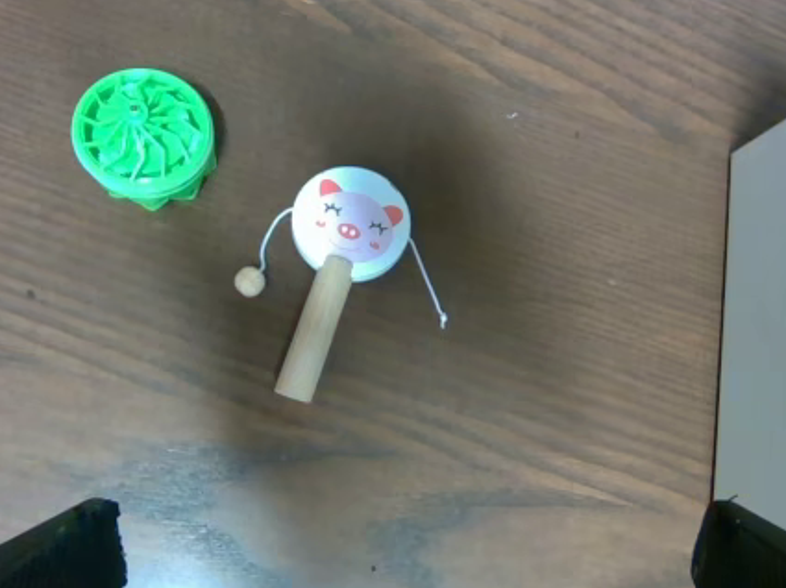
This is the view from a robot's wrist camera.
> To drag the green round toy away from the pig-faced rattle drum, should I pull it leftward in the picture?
Yes.
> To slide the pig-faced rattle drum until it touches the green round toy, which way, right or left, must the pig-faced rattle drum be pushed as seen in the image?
Left.
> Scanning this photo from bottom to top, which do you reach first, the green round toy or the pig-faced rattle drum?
The pig-faced rattle drum.
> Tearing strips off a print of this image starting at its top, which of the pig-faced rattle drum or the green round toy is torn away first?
The green round toy.
